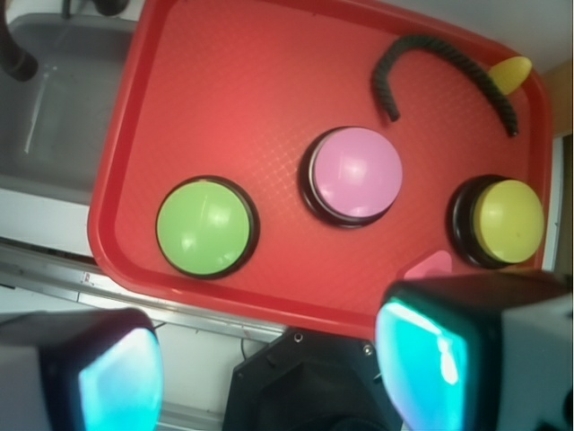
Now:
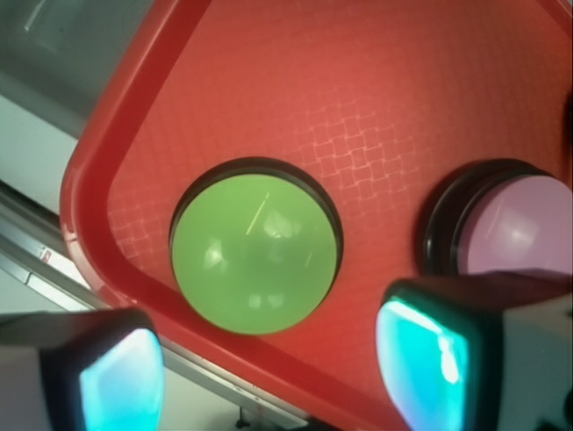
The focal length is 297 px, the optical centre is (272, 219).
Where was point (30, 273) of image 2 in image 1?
[79, 292]
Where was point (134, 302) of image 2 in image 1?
[148, 285]
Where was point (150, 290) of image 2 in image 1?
[155, 277]
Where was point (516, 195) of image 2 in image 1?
[327, 145]
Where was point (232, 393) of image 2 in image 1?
[227, 329]
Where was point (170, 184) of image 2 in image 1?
[149, 213]
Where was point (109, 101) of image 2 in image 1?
[103, 176]
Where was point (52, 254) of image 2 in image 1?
[90, 275]
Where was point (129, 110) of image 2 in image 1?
[114, 179]
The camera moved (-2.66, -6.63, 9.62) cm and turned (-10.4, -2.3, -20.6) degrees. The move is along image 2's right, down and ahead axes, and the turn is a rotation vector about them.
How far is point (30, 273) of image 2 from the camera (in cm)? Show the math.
Same point in image 1: (79, 292)
Lens distortion: too large to triangulate
Depth by eye ≈ 14.2 cm
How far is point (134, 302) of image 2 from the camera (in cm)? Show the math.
Same point in image 1: (148, 285)
Lens distortion: small
Without the rotation = (148, 285) rotated by (10.4, 2.3, 20.6) degrees = (157, 186)
Shift in y = 186 - 302 = -116 px
Pixels from centre = 186 - 219 = -33 px
Depth = (focal length * move down - pixels from centre * move ahead) / shift = (297 * (-6.63) - (-33) * 9.62) / (-116) = (-1969.11 - (-317.46)) / (-116) = -1651.65 / (-116) = 14.2 cm
